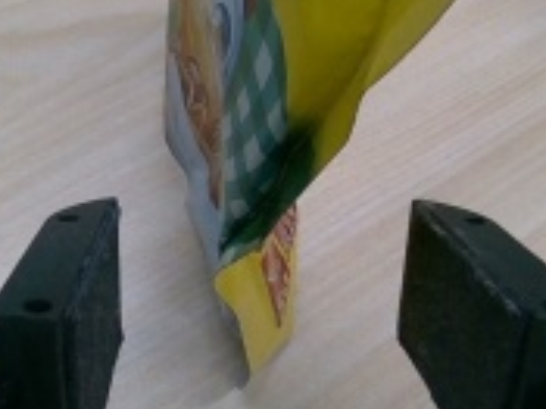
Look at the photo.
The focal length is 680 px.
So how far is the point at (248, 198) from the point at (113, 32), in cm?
roughly 14.5 centimetres
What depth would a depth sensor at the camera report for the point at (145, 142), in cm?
roughly 19.7 centimetres
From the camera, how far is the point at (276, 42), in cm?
roughly 9.4 centimetres
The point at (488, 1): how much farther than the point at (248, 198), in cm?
roughly 17.5 centimetres
